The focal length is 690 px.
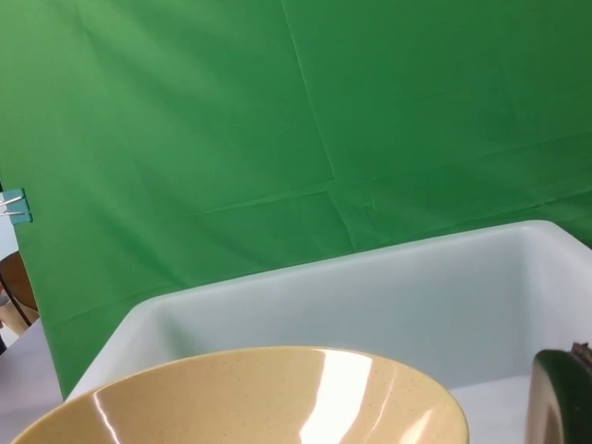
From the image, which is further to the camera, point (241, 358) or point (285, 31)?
point (285, 31)

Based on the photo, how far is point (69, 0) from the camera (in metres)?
0.66

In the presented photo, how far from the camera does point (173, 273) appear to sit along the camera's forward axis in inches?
27.34

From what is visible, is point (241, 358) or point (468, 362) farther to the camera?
point (468, 362)

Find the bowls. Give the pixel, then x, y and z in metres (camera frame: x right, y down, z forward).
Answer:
[234, 416], at (-0.037, 0.119, 0.429)

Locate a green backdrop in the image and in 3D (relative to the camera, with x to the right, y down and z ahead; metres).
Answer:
(372,92), at (0.072, -0.121, 0.650)

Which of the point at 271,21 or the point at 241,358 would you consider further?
the point at 271,21

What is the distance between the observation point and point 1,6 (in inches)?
26.17

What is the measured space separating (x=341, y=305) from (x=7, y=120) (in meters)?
0.36

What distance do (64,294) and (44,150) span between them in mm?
143

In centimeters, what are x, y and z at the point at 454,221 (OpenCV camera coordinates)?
(15.3, 0.0, 66.7)

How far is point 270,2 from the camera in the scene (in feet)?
2.11

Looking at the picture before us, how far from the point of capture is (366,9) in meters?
0.64

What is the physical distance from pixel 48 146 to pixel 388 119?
1.069 ft

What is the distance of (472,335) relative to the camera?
2.116 feet

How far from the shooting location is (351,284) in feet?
2.11

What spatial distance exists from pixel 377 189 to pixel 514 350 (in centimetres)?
19.9

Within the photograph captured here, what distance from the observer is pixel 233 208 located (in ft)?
2.23

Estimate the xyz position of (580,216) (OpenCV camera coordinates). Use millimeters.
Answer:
(274, -6, 659)
